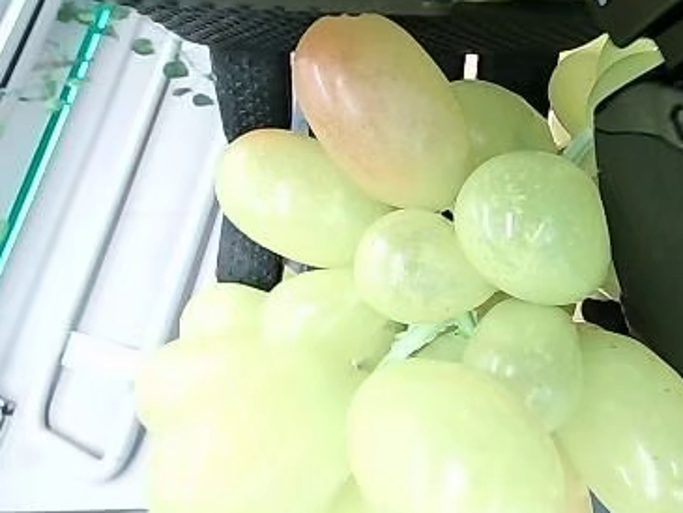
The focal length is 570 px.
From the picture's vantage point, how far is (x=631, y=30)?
0.057 m

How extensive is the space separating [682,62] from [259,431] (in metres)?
0.068

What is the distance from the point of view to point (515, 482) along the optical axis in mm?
65

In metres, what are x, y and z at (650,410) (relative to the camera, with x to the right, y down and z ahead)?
(0.042, 0.021, 0.077)

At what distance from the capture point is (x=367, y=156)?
8.3cm

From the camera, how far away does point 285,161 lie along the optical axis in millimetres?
93

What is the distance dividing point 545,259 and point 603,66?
0.121ft

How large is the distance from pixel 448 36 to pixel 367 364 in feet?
0.168

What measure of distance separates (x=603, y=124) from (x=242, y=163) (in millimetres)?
56

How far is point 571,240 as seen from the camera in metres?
0.074

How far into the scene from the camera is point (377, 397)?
75 mm

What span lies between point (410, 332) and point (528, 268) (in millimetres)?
23

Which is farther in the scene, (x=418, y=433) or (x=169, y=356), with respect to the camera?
(x=169, y=356)

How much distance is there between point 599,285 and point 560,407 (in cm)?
1.8

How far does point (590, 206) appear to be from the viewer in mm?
76

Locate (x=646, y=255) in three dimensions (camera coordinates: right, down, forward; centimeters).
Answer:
(4.0, 0.0, 7.3)

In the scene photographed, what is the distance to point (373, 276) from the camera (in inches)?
3.32

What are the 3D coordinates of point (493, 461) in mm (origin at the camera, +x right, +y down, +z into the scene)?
(17, 23, 65)

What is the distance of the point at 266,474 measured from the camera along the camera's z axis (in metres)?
0.078
